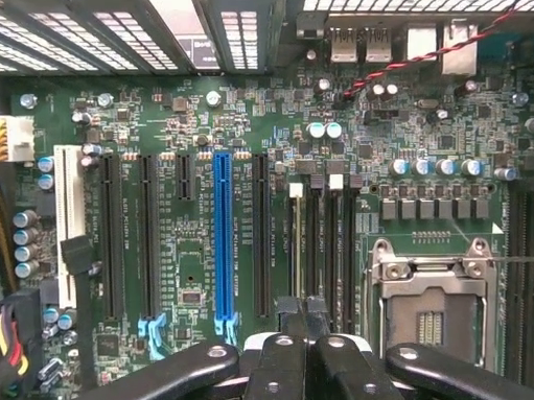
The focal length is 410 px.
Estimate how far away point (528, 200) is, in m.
0.23
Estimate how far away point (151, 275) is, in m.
0.22
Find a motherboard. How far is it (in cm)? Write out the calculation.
Pixel: (224, 196)
Endpoints: (15, 240), (509, 209)
Size in pixels = √((509 - 15)² + (240 - 209)²) = 495 px
True size ≈ 27.5 cm
Distance from the camera = focal length × true size / size in pixels = 410 × 27.5 / 495 = 22.8 cm
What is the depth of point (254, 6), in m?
0.13
